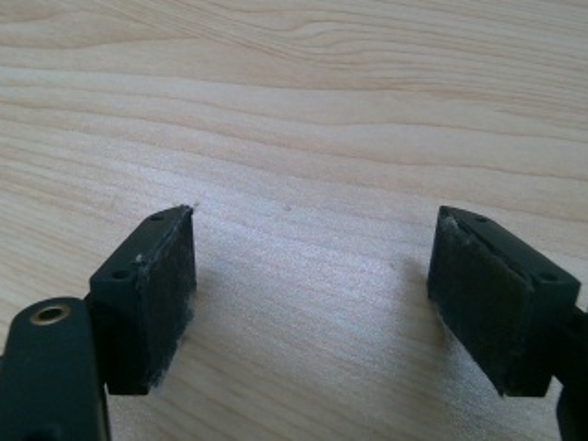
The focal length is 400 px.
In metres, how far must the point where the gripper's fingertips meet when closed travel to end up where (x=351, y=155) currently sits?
0.03

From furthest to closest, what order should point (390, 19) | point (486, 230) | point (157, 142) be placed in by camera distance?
point (390, 19)
point (157, 142)
point (486, 230)

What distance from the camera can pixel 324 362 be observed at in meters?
0.10

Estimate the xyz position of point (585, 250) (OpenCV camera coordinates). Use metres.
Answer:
(0.080, 0.008, 0.112)

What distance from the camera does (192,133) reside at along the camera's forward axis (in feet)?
0.43

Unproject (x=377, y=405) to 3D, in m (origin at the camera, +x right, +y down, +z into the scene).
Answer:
(0.019, 0.042, 0.092)

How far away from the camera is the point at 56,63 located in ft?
0.48

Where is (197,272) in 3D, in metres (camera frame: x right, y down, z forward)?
(-0.026, 0.014, 0.107)

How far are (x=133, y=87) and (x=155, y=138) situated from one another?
1.04 inches

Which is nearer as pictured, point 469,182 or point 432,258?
point 432,258

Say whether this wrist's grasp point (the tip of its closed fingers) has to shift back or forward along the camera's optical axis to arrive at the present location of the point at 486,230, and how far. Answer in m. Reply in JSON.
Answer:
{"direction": "back", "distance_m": 0.034}

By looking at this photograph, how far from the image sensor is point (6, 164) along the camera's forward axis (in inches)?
4.83

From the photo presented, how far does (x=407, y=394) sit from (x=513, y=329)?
3.7 cm

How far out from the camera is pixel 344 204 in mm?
118

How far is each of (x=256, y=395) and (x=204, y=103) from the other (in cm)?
9.5

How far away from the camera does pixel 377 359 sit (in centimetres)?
9.7

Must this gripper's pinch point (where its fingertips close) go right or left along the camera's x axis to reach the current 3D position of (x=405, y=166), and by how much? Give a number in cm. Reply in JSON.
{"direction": "right", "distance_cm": 2.9}

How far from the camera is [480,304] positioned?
0.245 feet

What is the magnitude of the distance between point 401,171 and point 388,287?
0.04 m

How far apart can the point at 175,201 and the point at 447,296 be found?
0.255ft

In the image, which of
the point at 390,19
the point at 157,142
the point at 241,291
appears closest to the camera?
the point at 241,291

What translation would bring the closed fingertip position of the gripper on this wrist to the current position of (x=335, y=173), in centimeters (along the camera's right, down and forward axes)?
(0.8, -2.1, 1.1)

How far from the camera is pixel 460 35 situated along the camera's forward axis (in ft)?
0.51

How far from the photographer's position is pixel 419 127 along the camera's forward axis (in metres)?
0.13

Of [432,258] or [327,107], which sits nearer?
[432,258]

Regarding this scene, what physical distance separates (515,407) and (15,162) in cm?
15.4

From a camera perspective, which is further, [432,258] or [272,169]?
[272,169]
